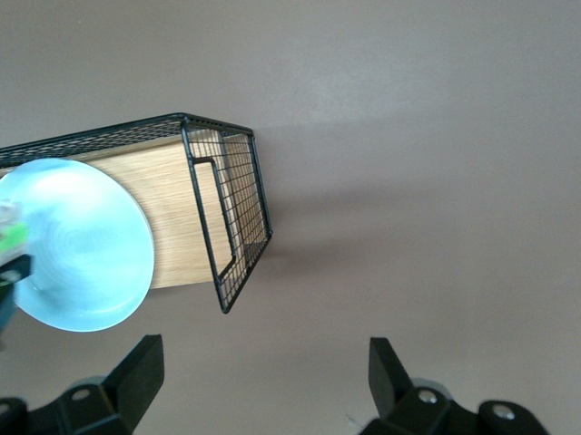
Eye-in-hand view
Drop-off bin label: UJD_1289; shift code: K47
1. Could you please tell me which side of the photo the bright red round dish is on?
Left side, but it's light blue, not red.
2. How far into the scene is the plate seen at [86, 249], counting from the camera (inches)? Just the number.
14.7
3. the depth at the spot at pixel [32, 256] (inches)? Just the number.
14.7
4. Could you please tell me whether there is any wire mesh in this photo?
Yes, there is a wire mesh basket in the photo.
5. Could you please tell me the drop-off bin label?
The drop-off bin label is UJD_1289.
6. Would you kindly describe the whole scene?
A light blue round dish and a black wire basket with a light wood panel appear on the left against a plain grey surface. Two black gripper fingers reach in from the bottom edge, and part of a clear and green item shows at the left edge.
